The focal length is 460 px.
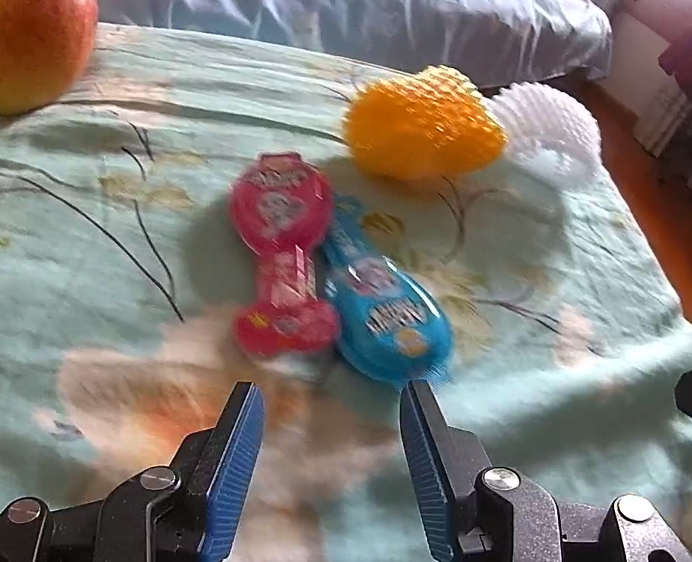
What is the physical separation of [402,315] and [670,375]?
0.165m

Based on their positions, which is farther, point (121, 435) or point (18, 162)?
point (18, 162)

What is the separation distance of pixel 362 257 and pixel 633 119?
8.587 ft

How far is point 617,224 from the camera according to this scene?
0.970ft

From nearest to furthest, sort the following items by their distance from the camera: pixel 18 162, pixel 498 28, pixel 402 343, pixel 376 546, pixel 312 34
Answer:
pixel 376 546
pixel 402 343
pixel 18 162
pixel 312 34
pixel 498 28

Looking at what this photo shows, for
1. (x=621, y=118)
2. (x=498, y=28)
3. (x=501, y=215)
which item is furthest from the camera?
(x=621, y=118)

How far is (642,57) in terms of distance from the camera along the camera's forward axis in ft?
6.210

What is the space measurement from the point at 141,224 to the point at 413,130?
135mm

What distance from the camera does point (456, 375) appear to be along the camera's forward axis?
178mm

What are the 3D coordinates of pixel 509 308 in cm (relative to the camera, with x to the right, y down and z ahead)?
(7.8, 1.3, 21.1)

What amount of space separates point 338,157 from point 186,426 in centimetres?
16.5

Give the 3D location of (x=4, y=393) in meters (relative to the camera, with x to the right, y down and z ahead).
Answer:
(-0.113, 0.038, 0.120)

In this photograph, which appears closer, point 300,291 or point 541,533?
point 541,533

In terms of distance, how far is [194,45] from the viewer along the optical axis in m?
0.288

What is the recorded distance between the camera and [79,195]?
0.181 meters

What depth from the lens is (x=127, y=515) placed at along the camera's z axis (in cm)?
6.5

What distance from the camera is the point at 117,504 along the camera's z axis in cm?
6.7

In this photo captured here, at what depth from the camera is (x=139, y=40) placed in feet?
0.905

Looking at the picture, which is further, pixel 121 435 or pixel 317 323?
pixel 317 323

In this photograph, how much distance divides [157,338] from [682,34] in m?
2.362

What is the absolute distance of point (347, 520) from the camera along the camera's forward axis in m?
0.130

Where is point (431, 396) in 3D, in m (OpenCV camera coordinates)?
(0.021, 0.028, 0.110)

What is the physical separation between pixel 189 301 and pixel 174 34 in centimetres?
23.8
